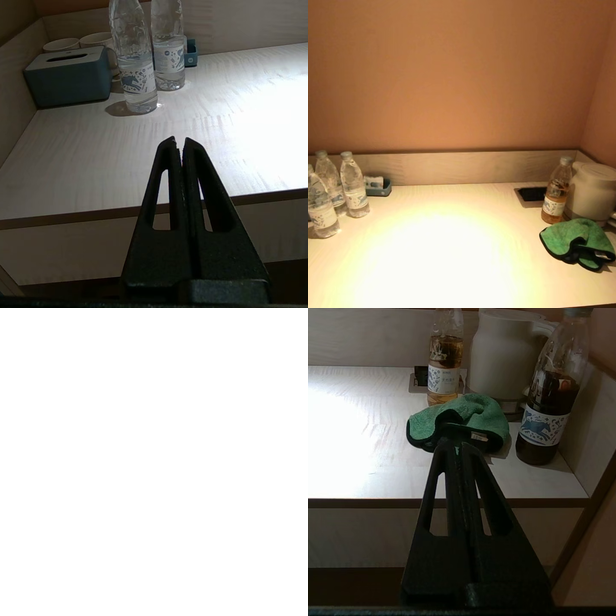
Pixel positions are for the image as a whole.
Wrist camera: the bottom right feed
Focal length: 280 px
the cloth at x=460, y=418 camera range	45.5 cm
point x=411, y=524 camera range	39.7 cm
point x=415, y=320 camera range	68.6 cm
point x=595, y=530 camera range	43.7 cm
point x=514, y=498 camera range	39.4 cm
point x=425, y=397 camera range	61.6 cm
